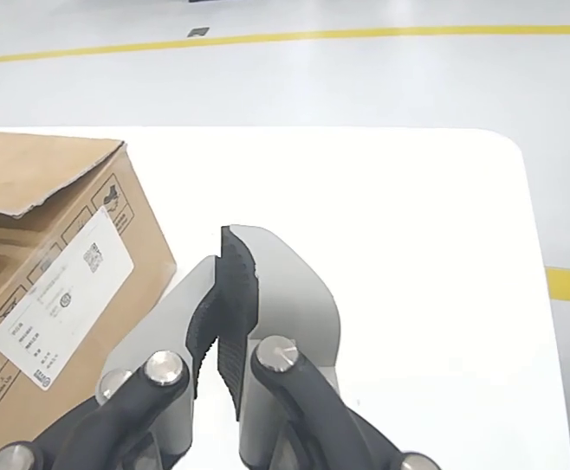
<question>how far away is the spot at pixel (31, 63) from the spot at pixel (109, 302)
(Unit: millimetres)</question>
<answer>~2833 mm</answer>
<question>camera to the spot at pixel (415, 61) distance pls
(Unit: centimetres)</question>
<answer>~194 cm</answer>
